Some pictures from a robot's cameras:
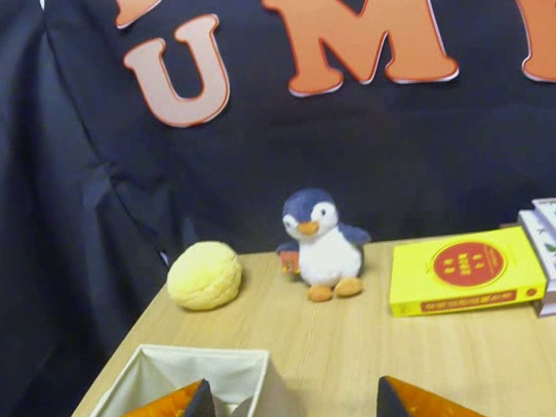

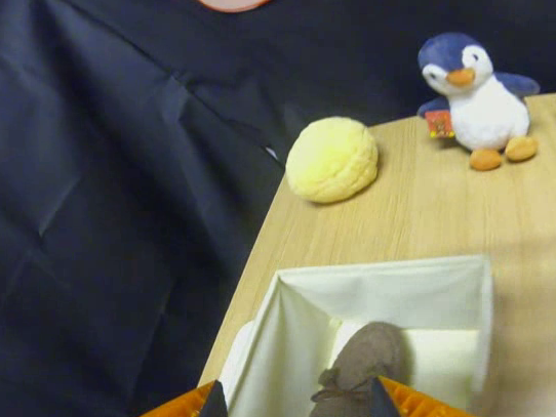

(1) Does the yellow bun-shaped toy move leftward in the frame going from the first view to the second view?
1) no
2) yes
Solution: 1
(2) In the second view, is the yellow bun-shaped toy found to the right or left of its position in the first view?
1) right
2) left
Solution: 1
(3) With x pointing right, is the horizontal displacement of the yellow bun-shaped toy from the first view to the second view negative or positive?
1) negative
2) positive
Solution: 2
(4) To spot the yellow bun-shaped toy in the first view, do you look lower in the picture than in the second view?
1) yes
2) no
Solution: 1
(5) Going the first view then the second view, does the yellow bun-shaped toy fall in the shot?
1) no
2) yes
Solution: 1
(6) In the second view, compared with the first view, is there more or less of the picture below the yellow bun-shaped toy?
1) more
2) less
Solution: 1
